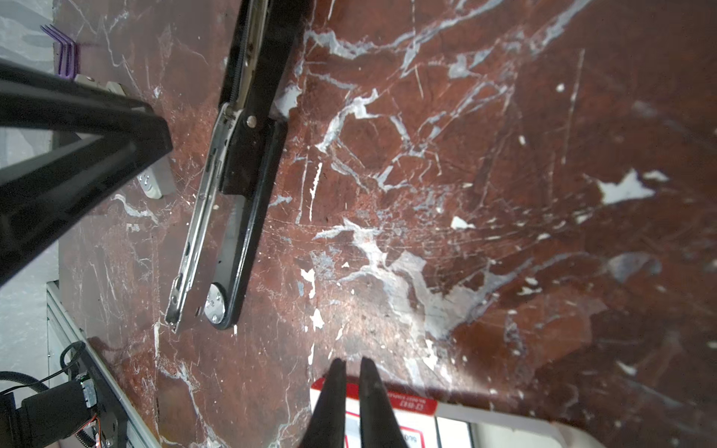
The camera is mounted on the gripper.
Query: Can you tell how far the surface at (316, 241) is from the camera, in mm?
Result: That's 148 mm.
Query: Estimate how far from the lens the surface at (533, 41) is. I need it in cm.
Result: Estimated at 9.1 cm.
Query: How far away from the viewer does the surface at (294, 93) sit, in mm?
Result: Looks like 150 mm.
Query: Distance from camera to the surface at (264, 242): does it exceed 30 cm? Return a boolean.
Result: false
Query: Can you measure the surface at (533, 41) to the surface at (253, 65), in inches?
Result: They're about 4.9 in apart.
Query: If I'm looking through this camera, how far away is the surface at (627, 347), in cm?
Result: About 8.3 cm.
